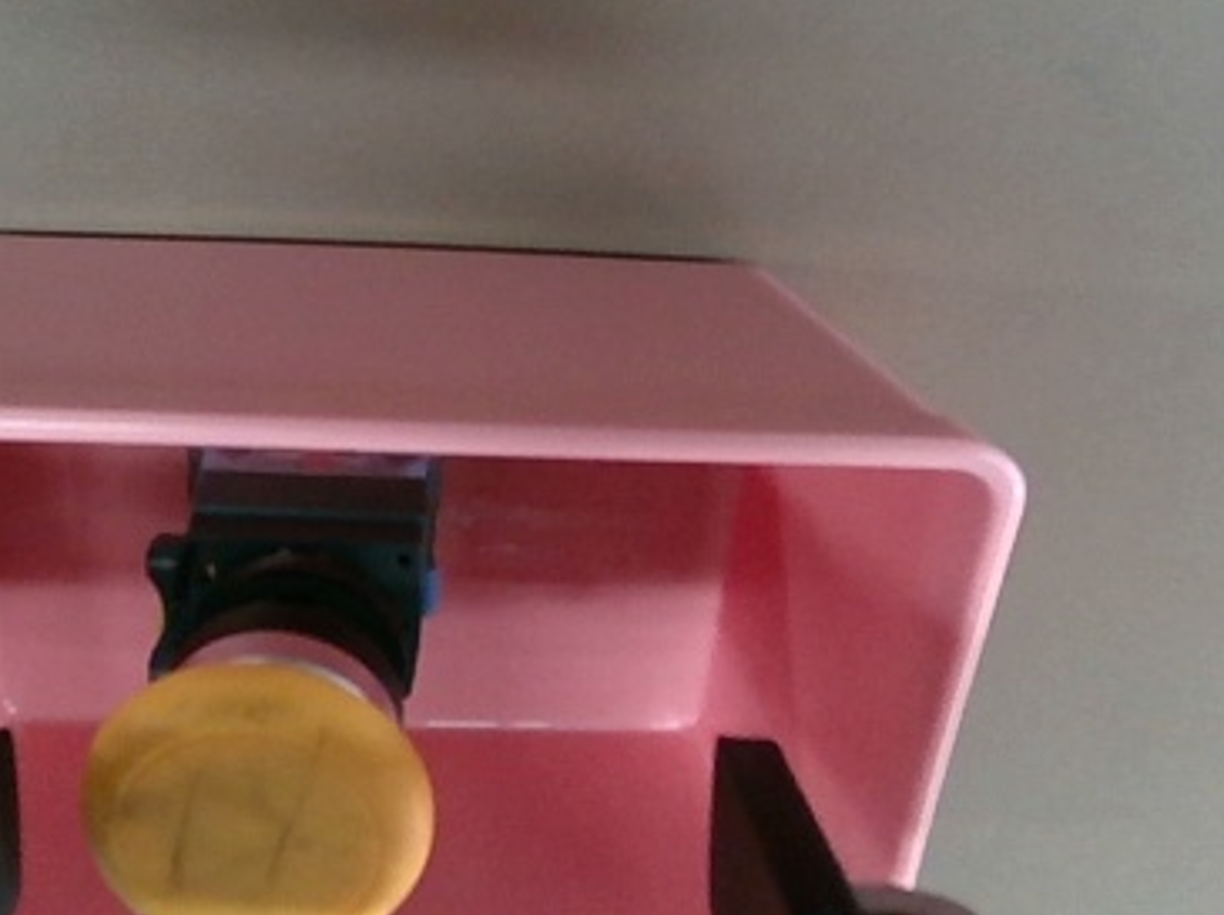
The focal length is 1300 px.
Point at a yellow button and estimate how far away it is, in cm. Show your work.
Pixel: (256, 806)
Edges: (85, 811), (430, 811)
Span in pixels = 430 - 85 = 345 px
Physical span ≈ 3.7 cm
Depth = focal length * physical span / span in pixels = 1300 * 3.7 / 345 = 13.9 cm
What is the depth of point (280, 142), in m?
0.193
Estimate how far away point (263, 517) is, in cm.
17.5
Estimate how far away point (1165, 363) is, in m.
0.217
